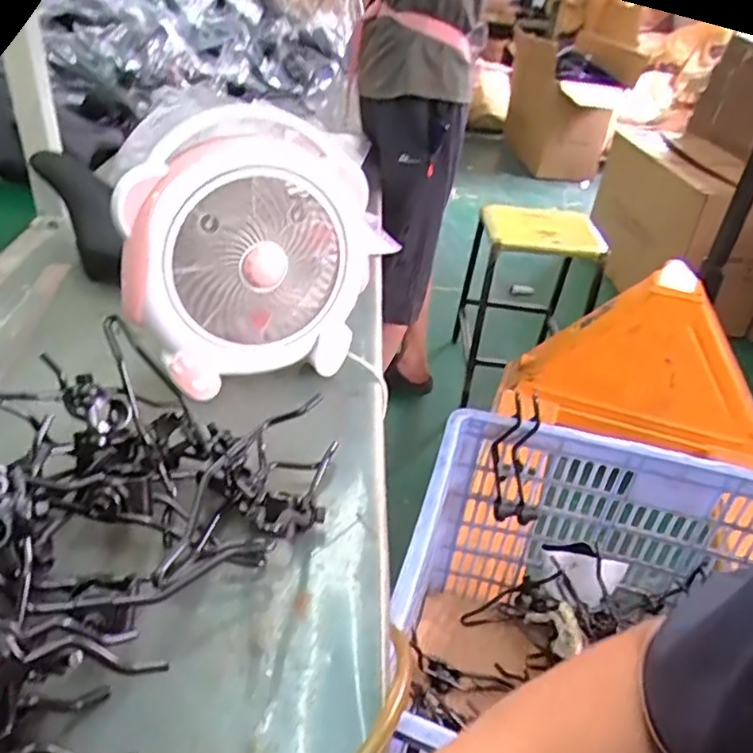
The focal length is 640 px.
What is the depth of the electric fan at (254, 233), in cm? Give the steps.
Endpoints: (209, 108), (209, 399)
Actual size: about 29.7 cm
Size in the image = 399 - 108 = 291 px
Depth = focal length * actual size / size in the image = 640 * 29.7 / 291 = 65.3 cm
